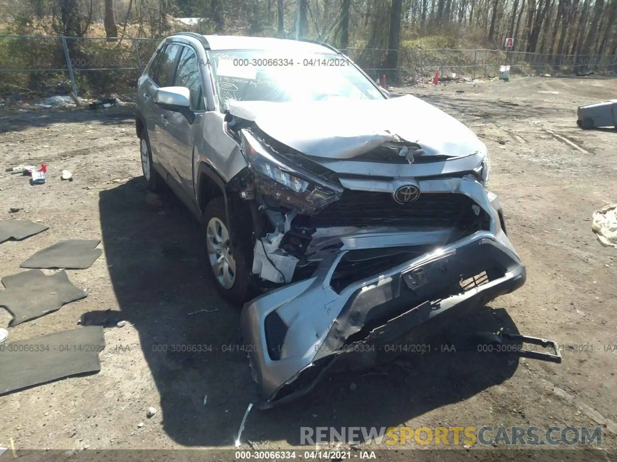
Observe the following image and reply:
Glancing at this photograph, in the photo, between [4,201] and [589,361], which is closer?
[589,361]

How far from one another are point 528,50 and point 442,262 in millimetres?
47976

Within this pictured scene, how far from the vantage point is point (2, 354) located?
10.1 ft

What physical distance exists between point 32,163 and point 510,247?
7.47 metres

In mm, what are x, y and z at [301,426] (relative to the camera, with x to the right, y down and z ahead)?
(-40, 1095, 2549)

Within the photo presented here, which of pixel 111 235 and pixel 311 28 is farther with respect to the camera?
pixel 311 28

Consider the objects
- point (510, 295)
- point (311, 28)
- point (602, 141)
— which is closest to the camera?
point (510, 295)

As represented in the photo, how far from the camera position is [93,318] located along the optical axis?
3.50 metres

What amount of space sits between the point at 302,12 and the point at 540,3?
30.2 meters

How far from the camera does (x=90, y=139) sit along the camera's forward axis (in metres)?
9.12

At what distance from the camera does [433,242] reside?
2.98 metres

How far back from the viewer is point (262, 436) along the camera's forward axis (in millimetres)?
2482

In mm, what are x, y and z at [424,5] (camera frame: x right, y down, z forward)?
(9937, -19337, 39094)

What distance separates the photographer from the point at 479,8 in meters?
43.5

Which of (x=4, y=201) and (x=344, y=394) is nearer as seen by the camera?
(x=344, y=394)

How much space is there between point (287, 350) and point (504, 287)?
54.7 inches

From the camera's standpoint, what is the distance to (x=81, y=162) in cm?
756

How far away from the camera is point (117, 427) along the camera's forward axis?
253cm

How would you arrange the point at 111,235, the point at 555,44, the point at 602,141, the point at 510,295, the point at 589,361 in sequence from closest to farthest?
the point at 589,361 < the point at 510,295 < the point at 111,235 < the point at 602,141 < the point at 555,44

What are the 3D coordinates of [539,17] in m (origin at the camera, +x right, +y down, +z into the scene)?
(20.88, -19.37, 41.22)

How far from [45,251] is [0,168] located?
364 cm

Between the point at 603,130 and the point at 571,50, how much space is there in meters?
42.5

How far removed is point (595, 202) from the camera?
5969mm
